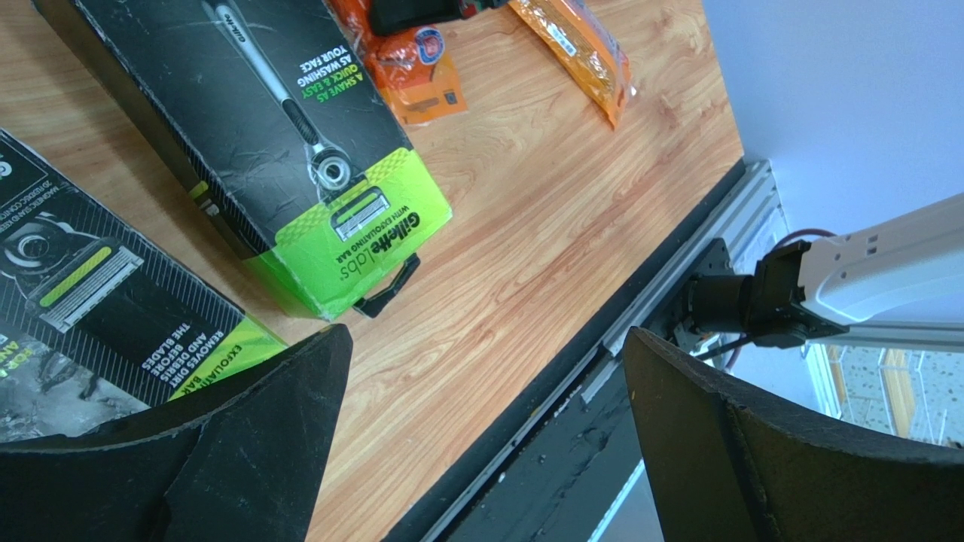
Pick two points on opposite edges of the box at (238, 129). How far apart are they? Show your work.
Actual size ≈ 10.4 cm
Edge pixels: (179, 178), (346, 41)
Size in the image = √((346 − 179)² + (178 − 41)²) = 216 px
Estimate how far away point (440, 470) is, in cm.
33.6
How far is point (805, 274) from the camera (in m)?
0.414
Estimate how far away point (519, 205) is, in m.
0.393
